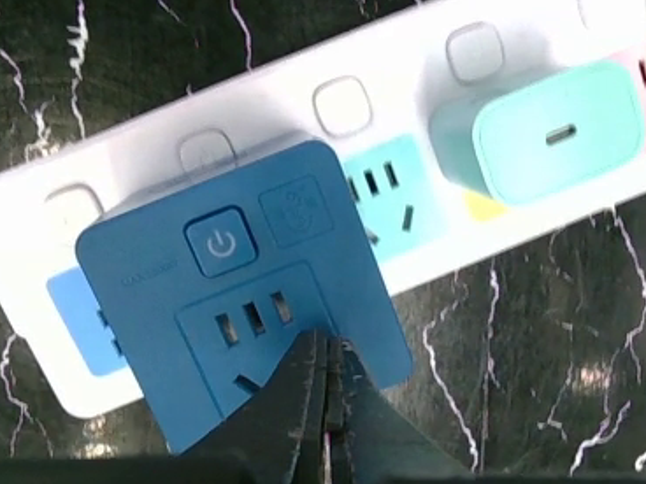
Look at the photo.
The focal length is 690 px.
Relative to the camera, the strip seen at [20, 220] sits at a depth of 0.193 m.
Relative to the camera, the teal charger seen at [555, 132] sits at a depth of 0.162 m.
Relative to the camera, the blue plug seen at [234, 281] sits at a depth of 0.144 m.
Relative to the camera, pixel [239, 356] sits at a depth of 0.147 m.
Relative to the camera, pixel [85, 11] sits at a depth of 0.218 m.
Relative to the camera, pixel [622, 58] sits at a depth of 0.201 m.
